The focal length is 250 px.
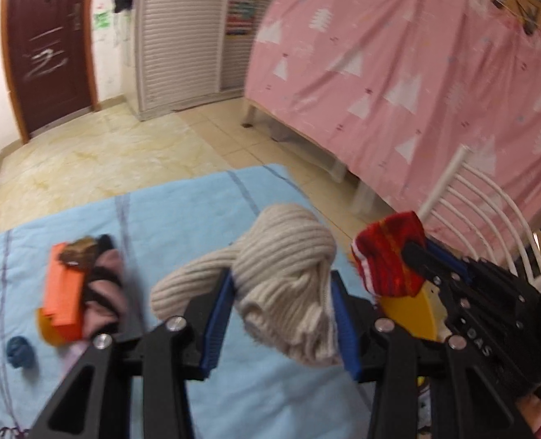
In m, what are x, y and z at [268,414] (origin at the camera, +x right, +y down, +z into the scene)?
(-0.004, 0.163, 0.167)

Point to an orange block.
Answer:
[63,291]

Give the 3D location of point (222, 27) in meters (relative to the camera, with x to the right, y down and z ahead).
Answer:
(-0.420, -1.619, 1.673)

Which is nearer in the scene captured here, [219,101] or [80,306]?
[80,306]

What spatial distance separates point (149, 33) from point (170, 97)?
2.072 feet

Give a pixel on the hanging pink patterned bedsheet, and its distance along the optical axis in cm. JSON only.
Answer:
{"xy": [419, 60], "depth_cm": 89.8}

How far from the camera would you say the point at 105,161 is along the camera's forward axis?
1.45m

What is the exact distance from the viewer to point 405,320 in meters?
0.43

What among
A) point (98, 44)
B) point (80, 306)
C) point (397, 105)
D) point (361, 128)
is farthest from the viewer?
point (98, 44)

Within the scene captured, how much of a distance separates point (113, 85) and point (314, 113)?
1.99 m

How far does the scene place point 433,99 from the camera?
0.92m

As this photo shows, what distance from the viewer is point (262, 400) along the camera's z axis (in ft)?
0.57

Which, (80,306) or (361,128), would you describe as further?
(361,128)

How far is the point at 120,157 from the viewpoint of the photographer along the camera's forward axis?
1.50 meters

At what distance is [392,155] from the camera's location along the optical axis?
3.786 ft

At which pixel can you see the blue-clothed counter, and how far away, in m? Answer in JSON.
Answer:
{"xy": [234, 389], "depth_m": 0.180}

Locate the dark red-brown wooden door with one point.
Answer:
(49,40)

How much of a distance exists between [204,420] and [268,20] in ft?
6.22

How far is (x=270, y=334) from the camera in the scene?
0.09 metres

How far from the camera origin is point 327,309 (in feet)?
0.32

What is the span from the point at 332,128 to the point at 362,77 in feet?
1.15
